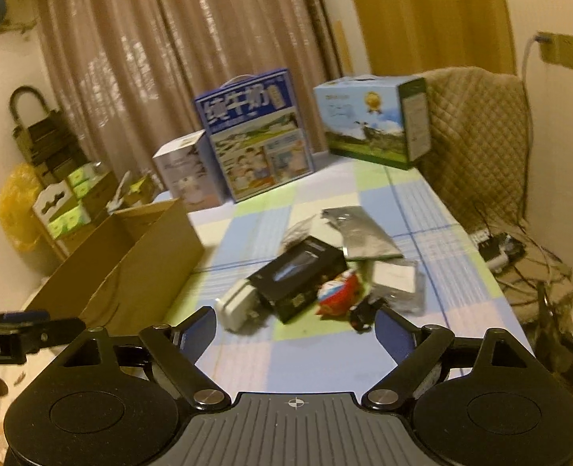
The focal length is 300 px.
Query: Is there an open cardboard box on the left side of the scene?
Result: Yes, an open brown cardboard box is on the left side of the scene.
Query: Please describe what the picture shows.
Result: The picture shows a black gripper in front of a light-coloured table that holds a cluster of small objects, with several boxes standing behind them and curtains in the background.
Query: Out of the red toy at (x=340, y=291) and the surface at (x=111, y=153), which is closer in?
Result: The red toy at (x=340, y=291)
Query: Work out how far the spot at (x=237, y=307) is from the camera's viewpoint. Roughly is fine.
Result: 37 centimeters
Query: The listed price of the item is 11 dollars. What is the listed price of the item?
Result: The listed price of the item is 11 dollars.
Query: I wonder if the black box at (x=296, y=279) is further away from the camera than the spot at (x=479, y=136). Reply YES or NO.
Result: NO
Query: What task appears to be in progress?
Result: The gripper appears to be positioned to pick up or sort the small objects gathered on the table.
